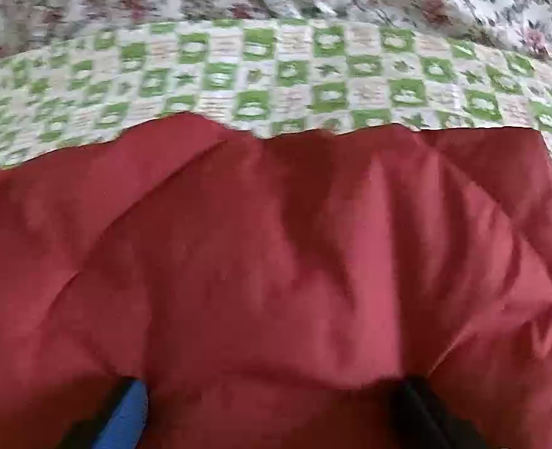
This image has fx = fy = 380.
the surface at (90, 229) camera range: 0.136 meters.
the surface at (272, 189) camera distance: 0.136 meters.
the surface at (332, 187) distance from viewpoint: 0.129 meters.
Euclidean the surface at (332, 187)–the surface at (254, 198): 0.027 meters.
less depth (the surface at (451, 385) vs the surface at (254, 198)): The surface at (451, 385).
